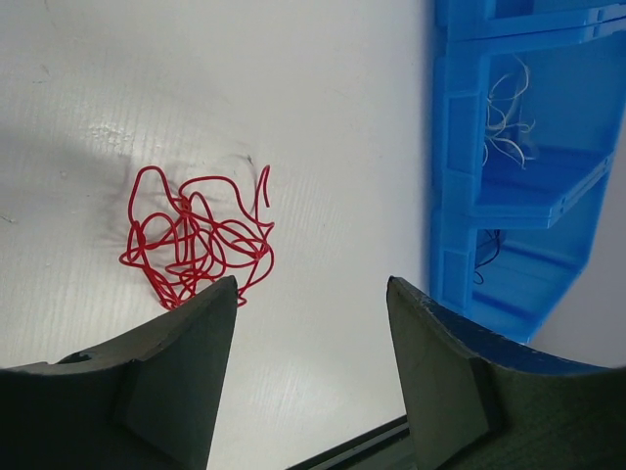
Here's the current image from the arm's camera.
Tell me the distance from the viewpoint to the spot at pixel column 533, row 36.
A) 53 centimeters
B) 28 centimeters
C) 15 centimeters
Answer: B)
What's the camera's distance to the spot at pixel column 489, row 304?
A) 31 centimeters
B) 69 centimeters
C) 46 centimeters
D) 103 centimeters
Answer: C)
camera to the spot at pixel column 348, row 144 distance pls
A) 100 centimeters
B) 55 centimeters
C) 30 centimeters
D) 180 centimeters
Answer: C)
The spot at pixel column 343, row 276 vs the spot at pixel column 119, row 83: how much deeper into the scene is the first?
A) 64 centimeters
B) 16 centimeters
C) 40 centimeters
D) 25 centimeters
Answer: B)
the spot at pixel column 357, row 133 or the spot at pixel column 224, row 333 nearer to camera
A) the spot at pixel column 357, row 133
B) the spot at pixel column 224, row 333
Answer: B)
